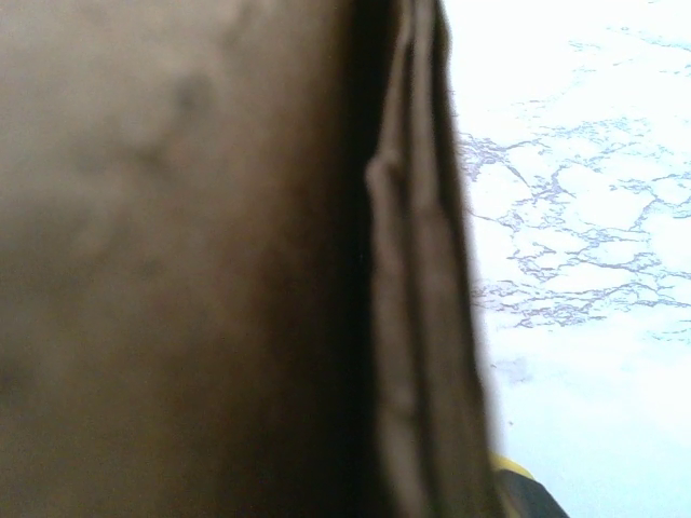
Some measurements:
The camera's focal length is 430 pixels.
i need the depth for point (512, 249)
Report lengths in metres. I'd say 0.201 m.
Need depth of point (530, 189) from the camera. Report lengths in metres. It's 0.218 m away.
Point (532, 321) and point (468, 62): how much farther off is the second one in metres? Something like 0.083 m.
